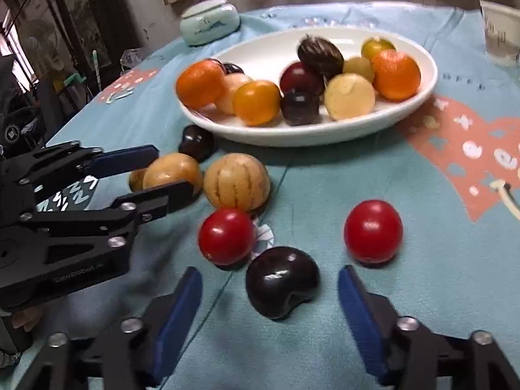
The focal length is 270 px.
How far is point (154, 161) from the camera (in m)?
0.195
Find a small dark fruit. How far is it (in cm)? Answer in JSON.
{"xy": [300, 107], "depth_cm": 19.4}
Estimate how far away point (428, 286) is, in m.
0.116
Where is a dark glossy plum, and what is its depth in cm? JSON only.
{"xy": [283, 277], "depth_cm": 11.6}
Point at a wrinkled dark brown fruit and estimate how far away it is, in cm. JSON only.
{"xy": [317, 53], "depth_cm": 18.7}
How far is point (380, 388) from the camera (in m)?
0.092
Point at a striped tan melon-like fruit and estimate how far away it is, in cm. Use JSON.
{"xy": [236, 181], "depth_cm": 15.2}
